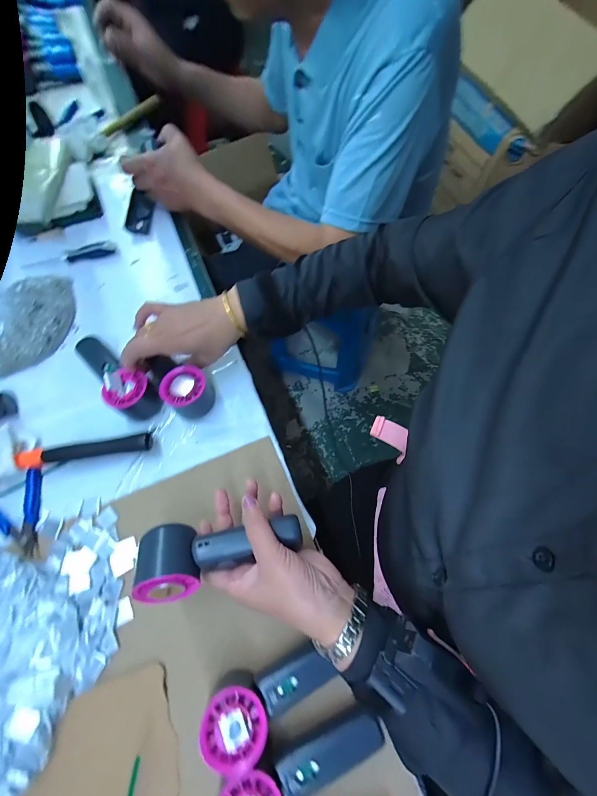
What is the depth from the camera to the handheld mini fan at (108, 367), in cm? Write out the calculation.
Edges: (88, 336), (149, 419)
True size across the view ≈ 14.2 cm
Size in the image = sqrt((149 - 88)^2 + (419 - 336)^2) = 103 px
Focal length ≈ 320 px
Distance = focal length * true size / size in the image = 320 * 14.2 / 103 = 44.1 cm
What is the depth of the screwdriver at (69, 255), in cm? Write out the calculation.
Edges: (24, 268), (114, 243)
True size across the view ≈ 15.9 cm
Size in the image = sqrt((114 - 24)^2 + (268 - 243)^2) = 93 px
Distance = focal length * true size / size in the image = 320 * 15.9 / 93 = 54.7 cm
